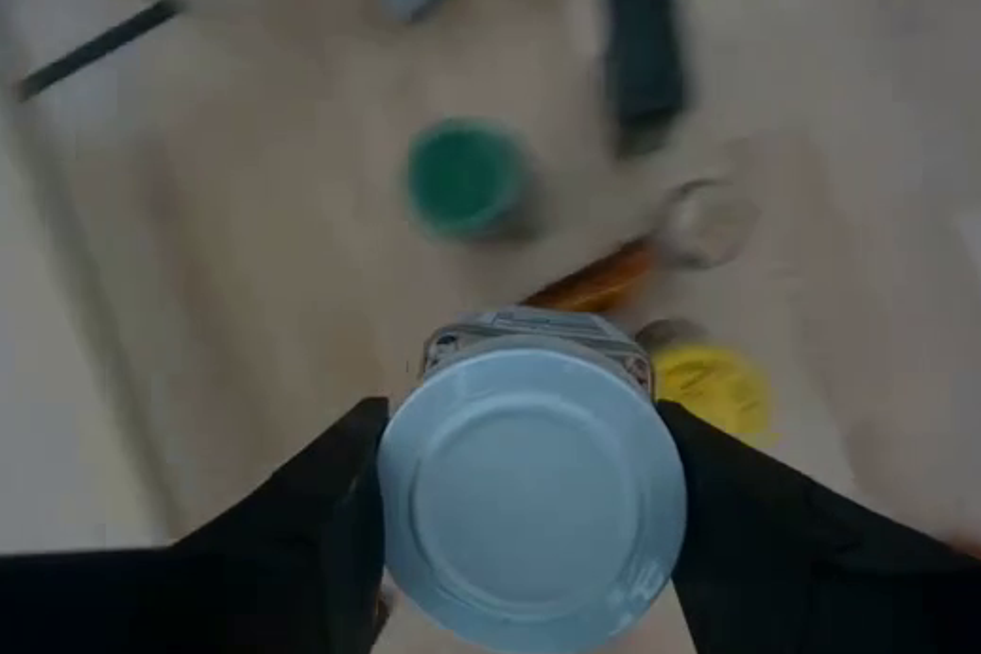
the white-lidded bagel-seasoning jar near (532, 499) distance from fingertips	2.4 cm
